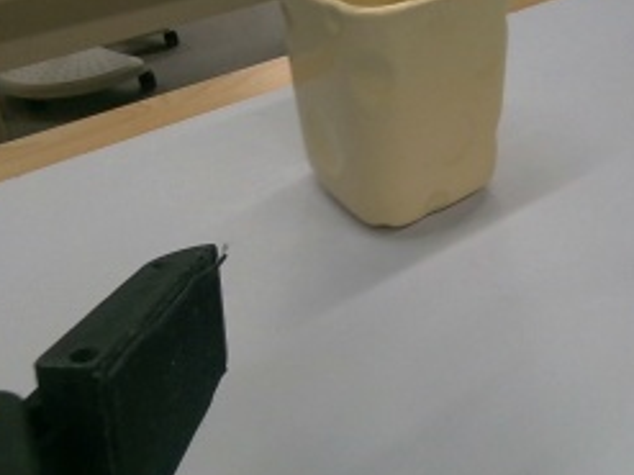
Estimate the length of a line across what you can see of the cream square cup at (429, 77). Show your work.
Real size ≈ 9.7 cm
Opposite edges: (295, 98), (503, 67)
Size in the image = √((503 - 295)² + (98 - 67)²) = 210 px
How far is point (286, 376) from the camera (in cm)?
21.5
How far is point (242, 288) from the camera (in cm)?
25.1
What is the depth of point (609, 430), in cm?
19.1
